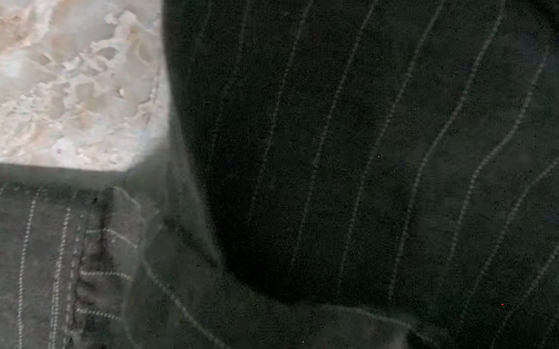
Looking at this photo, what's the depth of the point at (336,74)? I'd say 11.2 centimeters.
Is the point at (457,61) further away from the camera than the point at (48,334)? no
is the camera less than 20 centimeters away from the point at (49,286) yes
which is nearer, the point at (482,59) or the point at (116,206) The closer one is the point at (482,59).
